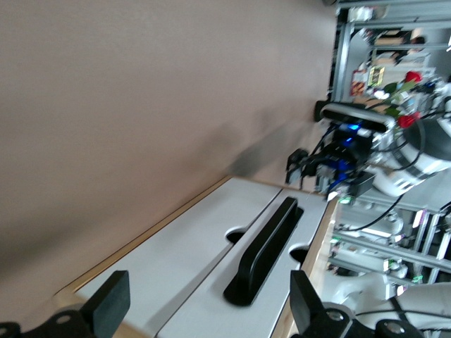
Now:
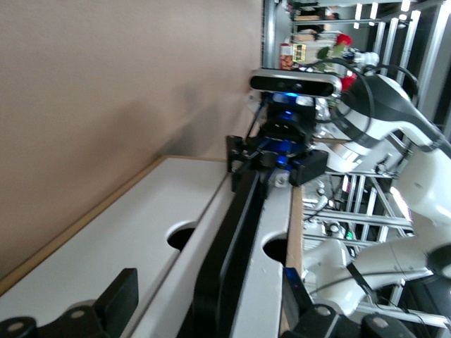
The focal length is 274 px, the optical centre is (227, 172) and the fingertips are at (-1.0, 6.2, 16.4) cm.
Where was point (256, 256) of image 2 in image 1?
[282, 256]
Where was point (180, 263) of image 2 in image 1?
[232, 250]
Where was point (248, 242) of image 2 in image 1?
[279, 246]
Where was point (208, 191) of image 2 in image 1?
[260, 206]
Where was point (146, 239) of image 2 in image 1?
[212, 233]
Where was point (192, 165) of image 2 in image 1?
[251, 185]
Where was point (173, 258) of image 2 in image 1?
[228, 247]
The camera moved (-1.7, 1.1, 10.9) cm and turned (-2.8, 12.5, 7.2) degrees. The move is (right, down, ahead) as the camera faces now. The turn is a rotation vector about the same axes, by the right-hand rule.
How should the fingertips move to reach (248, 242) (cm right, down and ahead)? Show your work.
Same point in image 1: (279, 246)
Lens distortion: small
Corrected for the turn = (279, 246) rotated by (2.8, -12.5, -7.2) degrees = (226, 227)
Shift in x = 226 − 248 = -22 px
Pixels from centre = 226 − 227 = -1 px
Depth = (focal length × move right − pixels from centre × move ahead) ÷ shift = (274 × (-1.7) − (-1) × 10.9) ÷ (-22) = (-465.8 − (-10.9)) ÷ (-22) = -454.9 ÷ (-22) = 20.7 cm
Right of the camera = (x − centre x) × depth ÷ focal length = (248 − 227) × 20.7 ÷ 274 = 1.6 cm
Down from the camera = (y − centre y) × depth ÷ focal length = (242 − 172) × 20.7 ÷ 274 = 5.3 cm
From the fingertips = (right, down, depth) − fingertips = (1.6, 5.3, 20.7) − (-1.0, 6.2, 16.4) = (2.6, -0.9, 4.3) cm
Is that point where the fingertips would close? no
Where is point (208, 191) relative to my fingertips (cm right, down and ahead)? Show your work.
Same point in image 1: (260, 206)
Lens distortion: small
Corrected for the turn = (260, 206) rotated by (2.8, -12.5, -7.2) degrees = (203, 192)
Shift in x = 203 − 208 = -5 px, too small to triangulate
Depth ≈ 30.7 cm
Right of the camera = (x − centre x) × depth ÷ focal length = (208 − 227) × 30.7 ÷ 274 = -2.1 cm
Down from the camera = (y − centre y) × depth ÷ focal length = (191 − 172) × 30.7 ÷ 274 = 2.1 cm
From the fingertips = (right, down, depth) − fingertips = (-2.1, 2.1, 30.7) − (-1.0, 6.2, 16.4) = (-1.1, -4.1, 14.3) cm
Is that point where the fingertips would close? no
